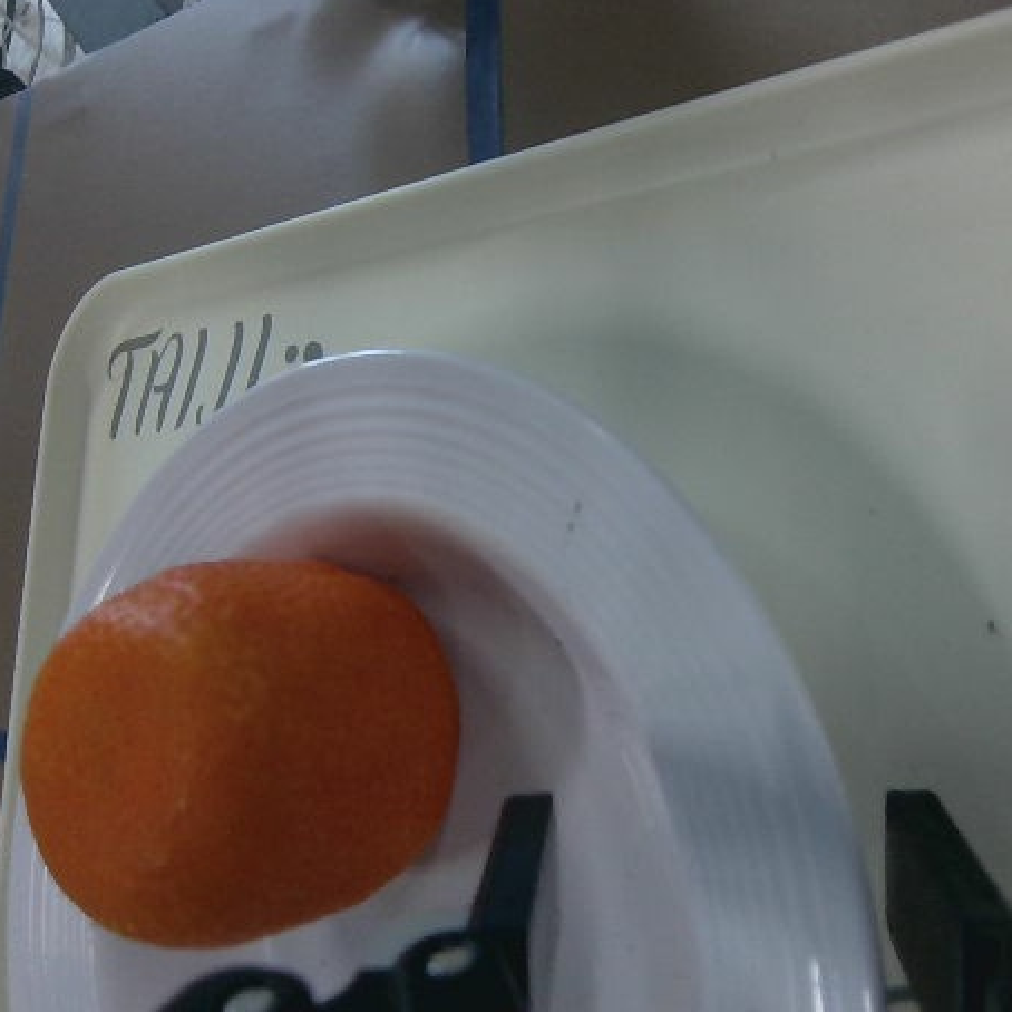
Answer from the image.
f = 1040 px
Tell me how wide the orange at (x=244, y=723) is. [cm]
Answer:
Around 7.8cm, I'd say.
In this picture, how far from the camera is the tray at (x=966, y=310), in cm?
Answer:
Close to 18.0cm.
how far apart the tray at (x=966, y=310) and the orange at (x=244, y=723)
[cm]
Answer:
Best guess: 14.3cm.
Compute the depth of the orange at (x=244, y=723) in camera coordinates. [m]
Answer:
Its depth is about 0.177m.
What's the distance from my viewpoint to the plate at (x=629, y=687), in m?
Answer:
About 0.161m.
